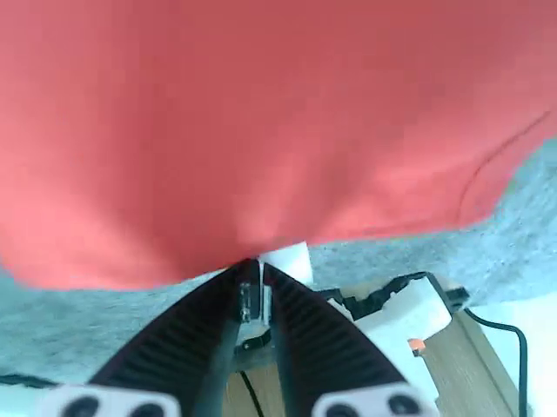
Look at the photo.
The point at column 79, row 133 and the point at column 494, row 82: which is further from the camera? The point at column 494, row 82
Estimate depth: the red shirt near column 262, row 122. 4.7 in
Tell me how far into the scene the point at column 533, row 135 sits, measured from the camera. 6.0 in
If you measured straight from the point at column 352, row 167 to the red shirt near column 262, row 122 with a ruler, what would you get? 1.6 in
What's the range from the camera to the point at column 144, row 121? 4.3 in
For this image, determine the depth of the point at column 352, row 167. 5.6 in
